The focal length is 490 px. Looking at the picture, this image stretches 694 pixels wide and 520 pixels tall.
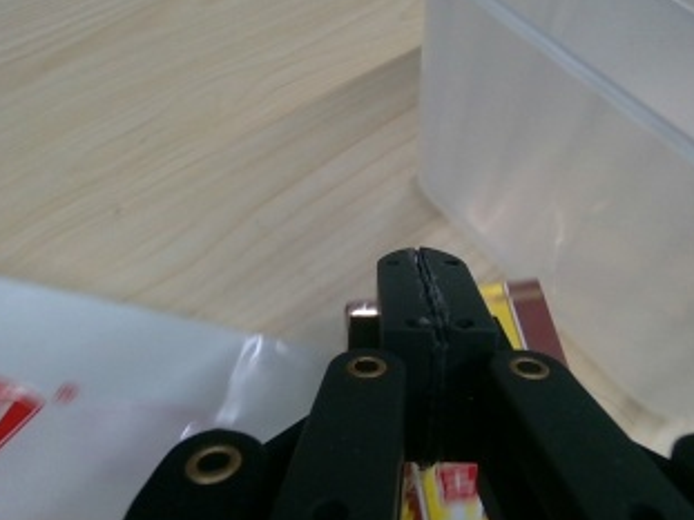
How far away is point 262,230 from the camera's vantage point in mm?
182

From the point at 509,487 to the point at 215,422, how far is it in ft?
0.35

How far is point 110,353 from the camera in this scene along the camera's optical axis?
16.0cm

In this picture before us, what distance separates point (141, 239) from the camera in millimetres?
180

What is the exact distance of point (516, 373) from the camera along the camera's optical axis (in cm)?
7.0

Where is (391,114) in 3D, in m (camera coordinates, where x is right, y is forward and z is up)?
(0.020, 0.211, 0.063)

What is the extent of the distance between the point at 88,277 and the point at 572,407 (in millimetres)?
164

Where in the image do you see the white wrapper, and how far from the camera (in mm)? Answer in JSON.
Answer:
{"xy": [70, 369], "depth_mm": 157}

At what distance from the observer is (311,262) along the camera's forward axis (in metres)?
0.18

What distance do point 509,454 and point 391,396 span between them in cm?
1.8

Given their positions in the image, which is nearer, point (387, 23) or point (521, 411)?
point (521, 411)

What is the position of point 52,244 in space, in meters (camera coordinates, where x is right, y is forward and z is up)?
(-0.105, 0.179, 0.006)

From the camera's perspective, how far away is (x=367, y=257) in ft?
0.58

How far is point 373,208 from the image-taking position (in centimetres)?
18.7

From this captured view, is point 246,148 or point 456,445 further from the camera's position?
point 246,148

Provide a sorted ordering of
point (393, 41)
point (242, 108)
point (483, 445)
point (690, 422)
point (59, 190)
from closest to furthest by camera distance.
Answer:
point (483, 445) < point (690, 422) < point (59, 190) < point (242, 108) < point (393, 41)

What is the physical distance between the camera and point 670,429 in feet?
0.48

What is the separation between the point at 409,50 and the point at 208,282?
147mm
